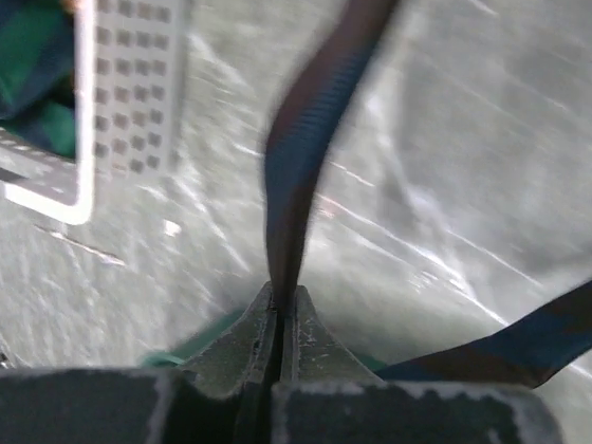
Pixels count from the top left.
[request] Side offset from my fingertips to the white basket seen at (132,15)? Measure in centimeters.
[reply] Left: 9 centimeters.
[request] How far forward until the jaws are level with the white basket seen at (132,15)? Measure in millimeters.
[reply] 165 millimeters.
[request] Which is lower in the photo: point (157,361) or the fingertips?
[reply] Point (157,361).
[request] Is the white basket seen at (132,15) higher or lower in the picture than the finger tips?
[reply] Higher.
